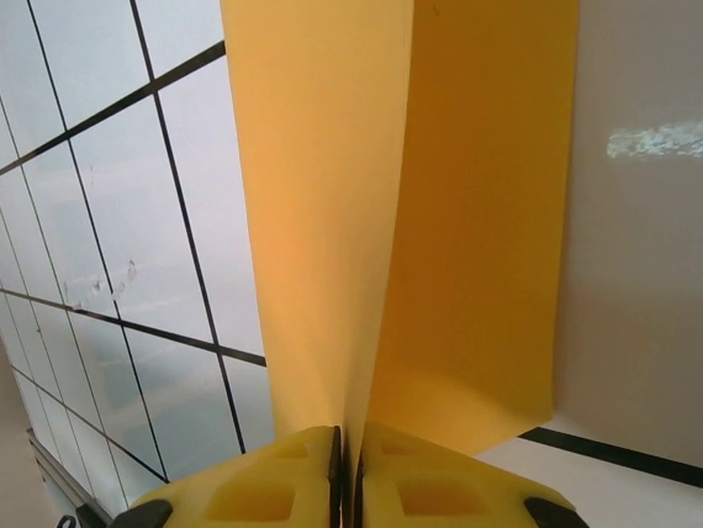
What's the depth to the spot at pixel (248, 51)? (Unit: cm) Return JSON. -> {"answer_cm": 13.1}
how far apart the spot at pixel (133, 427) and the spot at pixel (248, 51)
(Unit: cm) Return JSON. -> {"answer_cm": 25.3}
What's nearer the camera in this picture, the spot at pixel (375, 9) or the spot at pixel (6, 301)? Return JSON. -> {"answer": "spot at pixel (375, 9)"}
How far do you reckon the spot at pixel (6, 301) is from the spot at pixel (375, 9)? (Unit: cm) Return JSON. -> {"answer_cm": 51.7}
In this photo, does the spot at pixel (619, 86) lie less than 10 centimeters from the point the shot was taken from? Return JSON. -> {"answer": true}
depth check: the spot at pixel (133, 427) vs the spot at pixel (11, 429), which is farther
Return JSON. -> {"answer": "spot at pixel (11, 429)"}
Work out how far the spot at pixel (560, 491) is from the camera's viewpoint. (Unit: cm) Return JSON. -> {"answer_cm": 10.3}
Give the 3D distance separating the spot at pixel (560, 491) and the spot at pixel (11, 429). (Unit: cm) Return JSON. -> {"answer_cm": 70.9}
